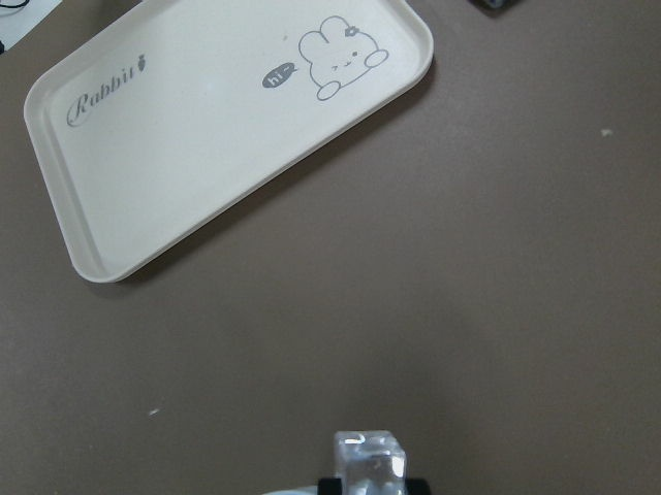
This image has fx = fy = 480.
* **camera-to-cube at pixel (369, 462) distance:** 173 mm
* **extra depth of the surface at (0, 225) over the surface at (154, 424):** 89 mm
* **depth of the surface at (104, 295):** 352 mm
* **nearer to lens (the surface at (86, 296) / the surface at (562, 416)):** The surface at (562, 416)
* **estimated depth of the surface at (208, 43):** 393 mm
* **depth of the surface at (87, 272):** 350 mm
* **line length the surface at (87, 272) to the cube at pixel (369, 462):** 269 mm
* **the surface at (562, 416) to the surface at (208, 43) straight line:** 369 mm
